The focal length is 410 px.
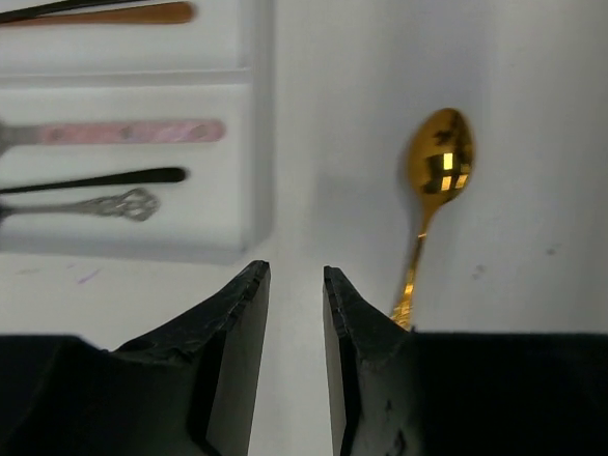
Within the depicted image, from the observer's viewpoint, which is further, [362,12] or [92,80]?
[92,80]

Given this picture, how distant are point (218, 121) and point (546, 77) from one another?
0.182 m

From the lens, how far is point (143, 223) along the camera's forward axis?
0.843 feet

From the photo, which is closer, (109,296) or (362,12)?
(362,12)

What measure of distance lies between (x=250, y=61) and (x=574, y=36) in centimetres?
17.2

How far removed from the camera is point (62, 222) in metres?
0.264

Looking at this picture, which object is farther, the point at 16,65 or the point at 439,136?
the point at 16,65

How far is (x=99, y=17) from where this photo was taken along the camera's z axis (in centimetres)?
24.0

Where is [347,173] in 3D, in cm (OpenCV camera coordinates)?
(2.5, -3.2, 23.7)

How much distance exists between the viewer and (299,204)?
0.244m

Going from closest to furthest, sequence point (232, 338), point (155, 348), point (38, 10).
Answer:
1. point (155, 348)
2. point (232, 338)
3. point (38, 10)

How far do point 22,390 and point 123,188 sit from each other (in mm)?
241

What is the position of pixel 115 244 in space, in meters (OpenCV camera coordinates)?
(-0.121, 0.010, 0.262)

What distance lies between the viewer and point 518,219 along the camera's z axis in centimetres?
22.5

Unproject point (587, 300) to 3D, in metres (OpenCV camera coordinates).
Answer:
(0.160, 0.041, 0.225)

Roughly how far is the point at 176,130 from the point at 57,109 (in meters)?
0.081

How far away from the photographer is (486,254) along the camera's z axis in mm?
230

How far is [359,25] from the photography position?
8.80 inches

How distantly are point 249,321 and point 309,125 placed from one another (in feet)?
0.480

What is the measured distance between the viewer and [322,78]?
0.758 feet

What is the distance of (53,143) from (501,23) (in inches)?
10.66

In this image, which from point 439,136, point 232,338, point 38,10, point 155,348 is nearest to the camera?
point 155,348

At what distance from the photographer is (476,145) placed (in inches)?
8.76
